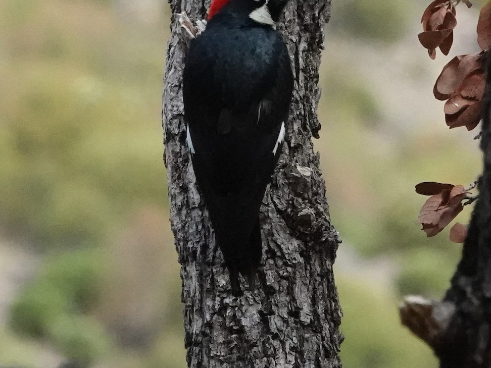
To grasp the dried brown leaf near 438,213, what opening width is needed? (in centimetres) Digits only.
2.1

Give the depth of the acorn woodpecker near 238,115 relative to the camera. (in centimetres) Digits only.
84.8

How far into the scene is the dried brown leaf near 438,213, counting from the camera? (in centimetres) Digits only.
78.1

